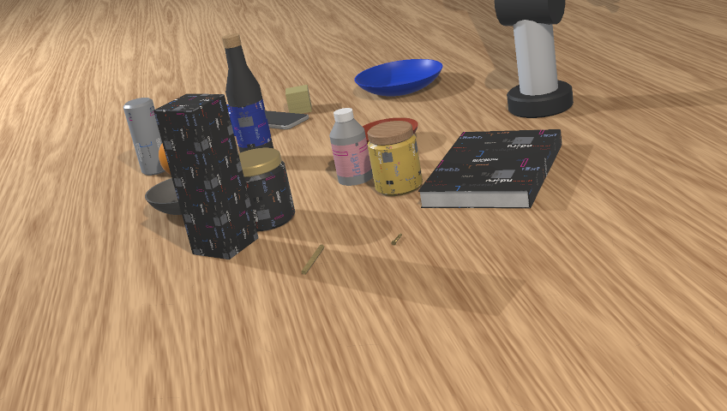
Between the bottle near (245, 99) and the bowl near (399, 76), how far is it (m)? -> 0.49 m
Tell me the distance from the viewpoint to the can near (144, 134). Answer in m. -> 1.65 m
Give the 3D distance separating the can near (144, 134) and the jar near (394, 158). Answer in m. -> 0.52 m
